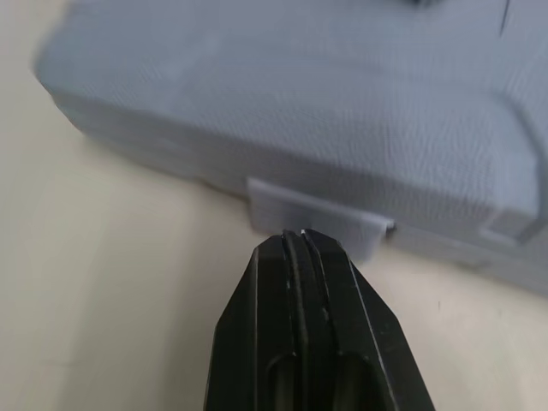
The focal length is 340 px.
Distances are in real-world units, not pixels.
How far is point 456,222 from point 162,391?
0.291ft

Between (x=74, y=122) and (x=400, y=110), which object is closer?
(x=400, y=110)

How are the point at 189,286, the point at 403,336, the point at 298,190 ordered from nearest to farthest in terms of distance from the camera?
the point at 403,336
the point at 298,190
the point at 189,286

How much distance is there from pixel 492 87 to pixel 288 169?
1.96 inches

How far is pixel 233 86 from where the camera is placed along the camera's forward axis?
87 millimetres

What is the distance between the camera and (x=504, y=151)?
7.0 centimetres

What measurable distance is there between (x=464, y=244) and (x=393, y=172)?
25mm

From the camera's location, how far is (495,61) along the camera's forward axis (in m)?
0.077

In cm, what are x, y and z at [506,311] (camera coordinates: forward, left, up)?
(9.7, -6.8, -3.1)

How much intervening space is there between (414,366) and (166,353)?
0.070m

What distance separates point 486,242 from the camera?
75 millimetres

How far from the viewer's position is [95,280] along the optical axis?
111mm

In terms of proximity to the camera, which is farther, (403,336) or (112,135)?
(112,135)

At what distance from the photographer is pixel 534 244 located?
7.2 centimetres

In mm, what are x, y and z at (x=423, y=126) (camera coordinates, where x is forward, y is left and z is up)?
(75, -33, 18)

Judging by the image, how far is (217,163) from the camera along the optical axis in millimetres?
92

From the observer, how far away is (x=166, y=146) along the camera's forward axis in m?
0.095

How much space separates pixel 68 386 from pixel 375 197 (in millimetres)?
103

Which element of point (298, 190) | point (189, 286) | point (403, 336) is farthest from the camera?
point (189, 286)

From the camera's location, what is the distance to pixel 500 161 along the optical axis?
0.229 ft

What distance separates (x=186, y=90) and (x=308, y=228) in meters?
0.050

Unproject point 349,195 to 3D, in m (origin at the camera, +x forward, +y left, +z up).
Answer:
(0.078, -0.017, 0.003)
